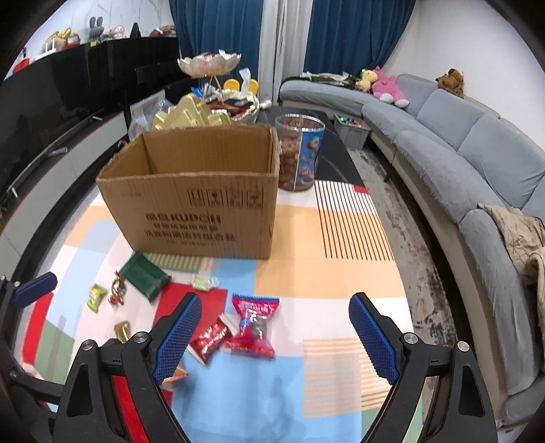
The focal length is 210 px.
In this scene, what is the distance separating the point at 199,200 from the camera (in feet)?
0.72

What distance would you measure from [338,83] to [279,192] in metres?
1.95

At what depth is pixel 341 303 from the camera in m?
0.28

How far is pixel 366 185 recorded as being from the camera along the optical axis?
1205 mm

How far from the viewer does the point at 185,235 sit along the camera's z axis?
0.871 ft

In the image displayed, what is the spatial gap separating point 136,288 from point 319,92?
192.4 cm

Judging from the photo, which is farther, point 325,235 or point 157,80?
point 157,80

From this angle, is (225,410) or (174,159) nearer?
(225,410)

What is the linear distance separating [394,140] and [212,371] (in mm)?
1393

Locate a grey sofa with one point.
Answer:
[477,153]

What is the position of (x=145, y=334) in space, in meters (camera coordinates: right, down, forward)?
(-0.056, 0.042, 0.070)

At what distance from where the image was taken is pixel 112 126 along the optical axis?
1.08 meters

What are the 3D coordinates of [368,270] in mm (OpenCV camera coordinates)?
(150, 59, 315)

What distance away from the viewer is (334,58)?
178.6cm

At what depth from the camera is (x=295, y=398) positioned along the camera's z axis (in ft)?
0.61

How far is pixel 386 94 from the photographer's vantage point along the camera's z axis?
1.55 metres

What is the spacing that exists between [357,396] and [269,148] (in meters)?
0.38

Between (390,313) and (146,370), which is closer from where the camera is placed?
(146,370)
